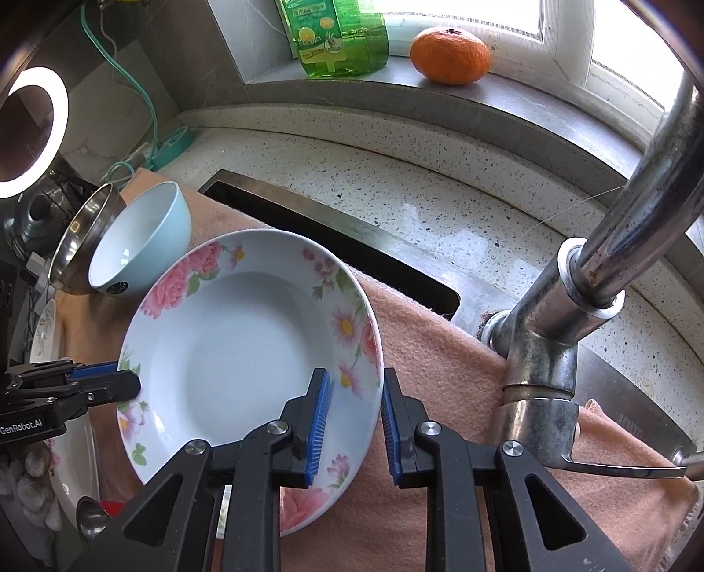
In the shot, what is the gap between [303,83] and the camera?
9.47 inches

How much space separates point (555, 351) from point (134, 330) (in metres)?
0.247

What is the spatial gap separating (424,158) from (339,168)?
92 millimetres

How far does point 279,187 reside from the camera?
0.268m

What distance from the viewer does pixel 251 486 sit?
0.177 feet

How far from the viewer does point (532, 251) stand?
7.49 inches

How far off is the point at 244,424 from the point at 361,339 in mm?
85

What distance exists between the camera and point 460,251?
0.662 ft

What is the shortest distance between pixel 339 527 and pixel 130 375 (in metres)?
0.156

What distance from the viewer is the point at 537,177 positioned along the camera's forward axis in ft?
0.553

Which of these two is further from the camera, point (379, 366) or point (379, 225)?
point (379, 225)

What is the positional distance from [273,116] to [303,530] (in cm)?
44.4

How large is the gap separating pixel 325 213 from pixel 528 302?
0.612 ft

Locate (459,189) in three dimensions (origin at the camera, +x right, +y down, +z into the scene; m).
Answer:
(0.101, -0.111, 0.229)

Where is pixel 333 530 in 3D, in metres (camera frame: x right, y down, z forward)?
(-0.011, 0.118, 0.106)

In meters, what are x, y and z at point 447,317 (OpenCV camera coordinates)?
(0.066, 0.008, 0.183)

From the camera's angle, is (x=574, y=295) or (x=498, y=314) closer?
(x=574, y=295)

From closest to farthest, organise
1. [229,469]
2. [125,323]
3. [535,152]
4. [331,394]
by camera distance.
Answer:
1. [229,469]
2. [331,394]
3. [535,152]
4. [125,323]

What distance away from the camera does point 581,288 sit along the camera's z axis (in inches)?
2.81

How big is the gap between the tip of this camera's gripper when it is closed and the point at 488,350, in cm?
7.2

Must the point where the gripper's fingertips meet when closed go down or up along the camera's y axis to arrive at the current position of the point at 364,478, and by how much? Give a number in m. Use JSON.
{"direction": "down", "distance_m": 0.049}

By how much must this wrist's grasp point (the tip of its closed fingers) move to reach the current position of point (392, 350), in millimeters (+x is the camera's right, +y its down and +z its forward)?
(20, -13, 15)

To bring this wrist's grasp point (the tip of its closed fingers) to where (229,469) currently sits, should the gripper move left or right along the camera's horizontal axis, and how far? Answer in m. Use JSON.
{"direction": "left", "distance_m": 0.038}

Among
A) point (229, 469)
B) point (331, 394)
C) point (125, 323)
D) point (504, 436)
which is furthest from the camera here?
point (125, 323)

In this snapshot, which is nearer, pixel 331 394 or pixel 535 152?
pixel 331 394

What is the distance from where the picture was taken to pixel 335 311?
135mm

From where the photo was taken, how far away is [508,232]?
20.1 cm
